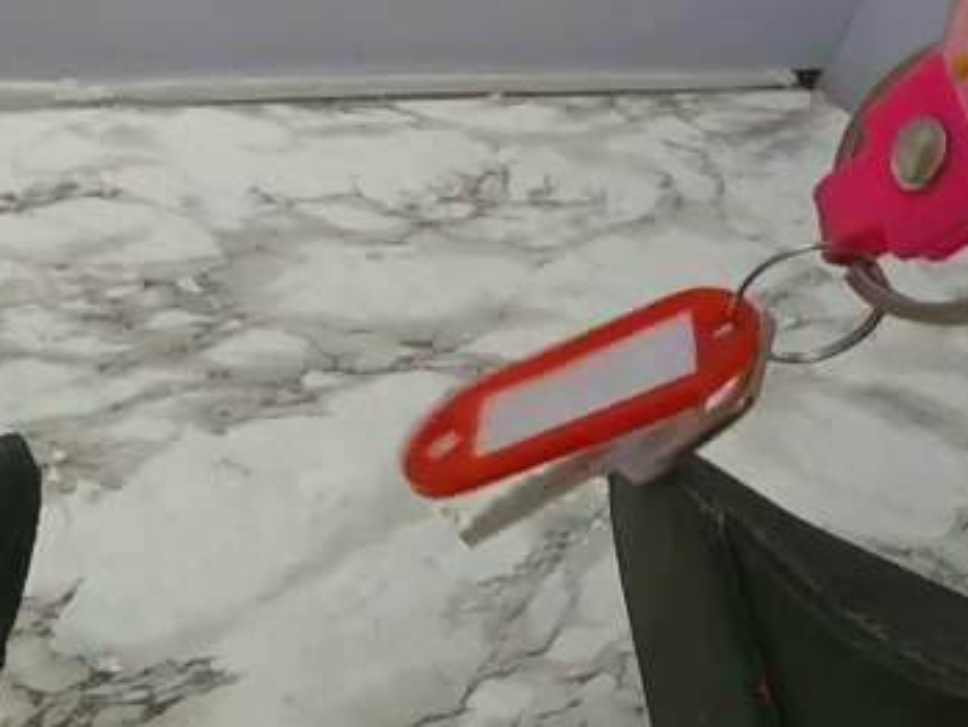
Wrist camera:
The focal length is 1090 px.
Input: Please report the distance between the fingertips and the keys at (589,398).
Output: Distance is 0.041 m.
